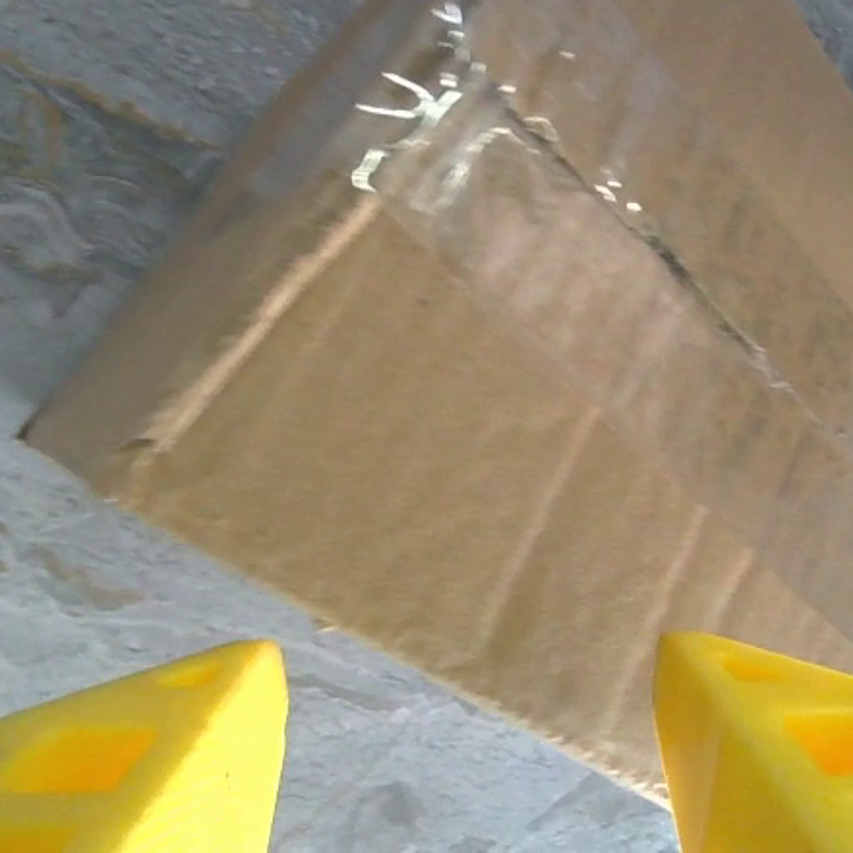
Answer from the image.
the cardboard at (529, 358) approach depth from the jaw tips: 2.4 cm.
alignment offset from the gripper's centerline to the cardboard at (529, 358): 0.8 cm to the right, 3.2 cm up.
